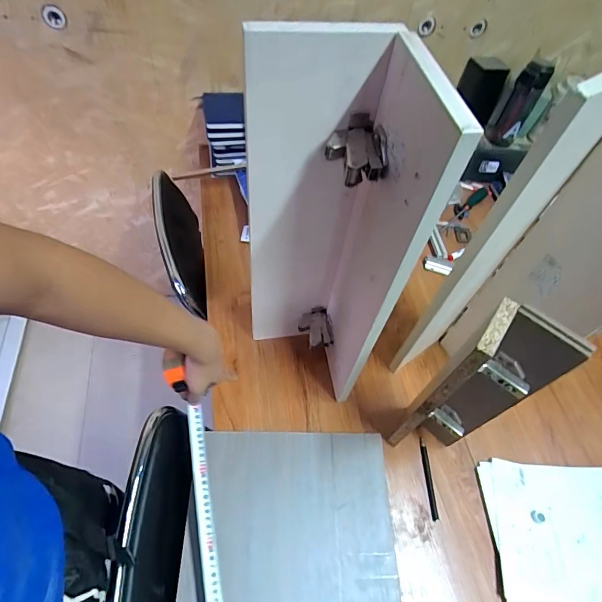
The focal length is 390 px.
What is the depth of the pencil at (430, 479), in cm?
70.3
